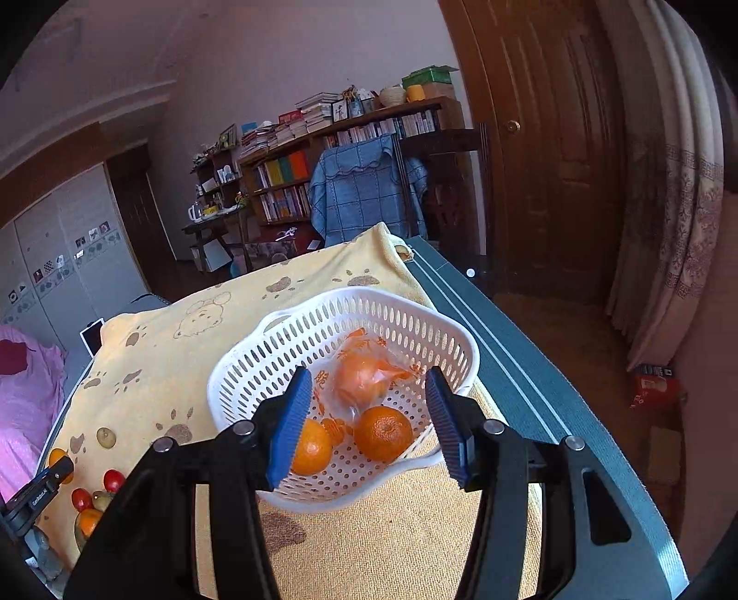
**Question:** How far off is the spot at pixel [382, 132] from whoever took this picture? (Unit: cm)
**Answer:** Estimated at 124.7 cm.

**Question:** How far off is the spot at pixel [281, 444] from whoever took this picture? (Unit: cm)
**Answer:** Estimated at 7.7 cm.

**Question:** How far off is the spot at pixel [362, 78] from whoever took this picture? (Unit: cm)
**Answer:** Estimated at 120.0 cm.

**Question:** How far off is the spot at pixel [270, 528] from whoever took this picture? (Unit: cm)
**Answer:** Estimated at 14.5 cm.

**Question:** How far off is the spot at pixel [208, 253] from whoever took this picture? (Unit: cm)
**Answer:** Estimated at 285.4 cm.

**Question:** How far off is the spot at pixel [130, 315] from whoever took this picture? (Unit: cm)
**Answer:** Estimated at 46.5 cm.

